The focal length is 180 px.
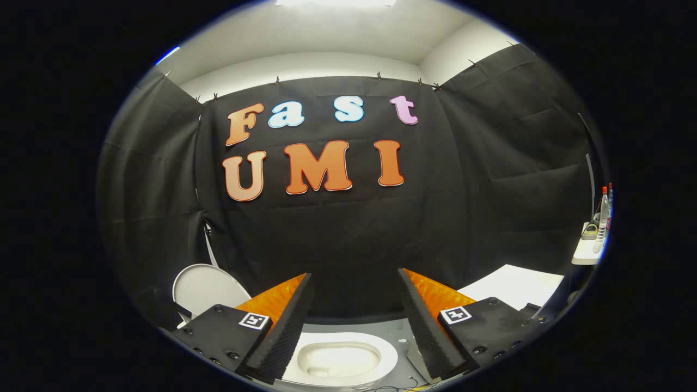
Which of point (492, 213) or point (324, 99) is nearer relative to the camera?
point (492, 213)

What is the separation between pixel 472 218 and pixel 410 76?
5.312 ft

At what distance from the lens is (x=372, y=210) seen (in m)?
1.024

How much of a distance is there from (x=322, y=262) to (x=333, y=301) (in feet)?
1.212

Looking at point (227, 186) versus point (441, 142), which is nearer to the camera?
point (227, 186)

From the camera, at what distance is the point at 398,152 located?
41.67 inches

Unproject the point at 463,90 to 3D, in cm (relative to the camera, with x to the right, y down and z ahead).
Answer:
(88.4, -103.9, 93.8)

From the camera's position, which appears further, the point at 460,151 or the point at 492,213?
the point at 460,151

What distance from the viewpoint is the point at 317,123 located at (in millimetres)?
1008

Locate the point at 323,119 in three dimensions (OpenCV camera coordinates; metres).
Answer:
(-0.193, -0.615, 1.017)

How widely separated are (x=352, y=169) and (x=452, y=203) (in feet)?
2.322

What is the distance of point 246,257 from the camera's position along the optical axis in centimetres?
99.0

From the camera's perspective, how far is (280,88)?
1.011m

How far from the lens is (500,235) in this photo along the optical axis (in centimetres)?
81.9

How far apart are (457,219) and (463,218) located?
0.179ft

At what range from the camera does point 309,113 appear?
1011mm

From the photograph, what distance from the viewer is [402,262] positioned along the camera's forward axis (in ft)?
3.459
